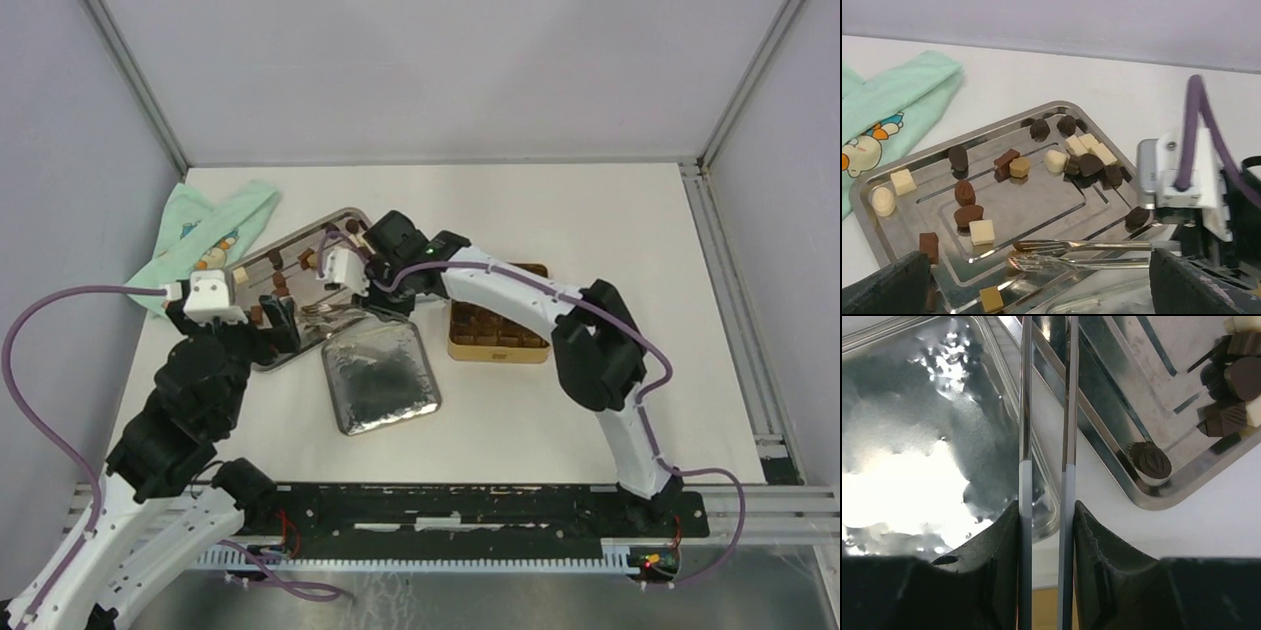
Q1. fingertips to the steel tray @ (x=1034, y=208), forward component along the gripper's pointing direction only, in inches?
A1. around 9.1 inches

Q2. Should you shift left or right to be lined up with the chocolate @ (x=982, y=231)?
A2. left

Q3. How far does the arm still need to advance before the fingertips are even with the chocolate @ (x=982, y=231), in inches?
A3. around 7.2 inches

Q4. Sideways move to line up with the steel tray @ (x=1034, y=208), please. Answer in inches.
A4. left by 0.3 inches

